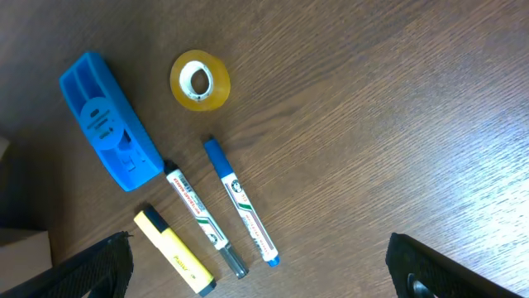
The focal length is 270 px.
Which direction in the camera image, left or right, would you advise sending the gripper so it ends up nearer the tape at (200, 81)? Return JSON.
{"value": "left"}
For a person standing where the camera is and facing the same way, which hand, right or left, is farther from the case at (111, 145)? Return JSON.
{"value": "right"}
